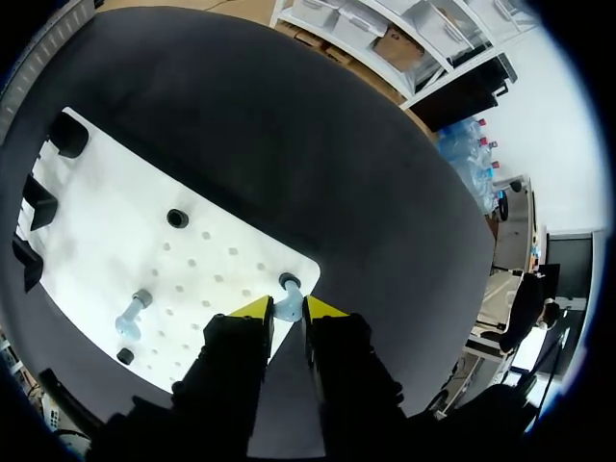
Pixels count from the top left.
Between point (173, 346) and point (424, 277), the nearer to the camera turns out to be point (173, 346).
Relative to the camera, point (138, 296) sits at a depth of 0.093 m.
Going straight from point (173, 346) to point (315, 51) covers 0.285 m.
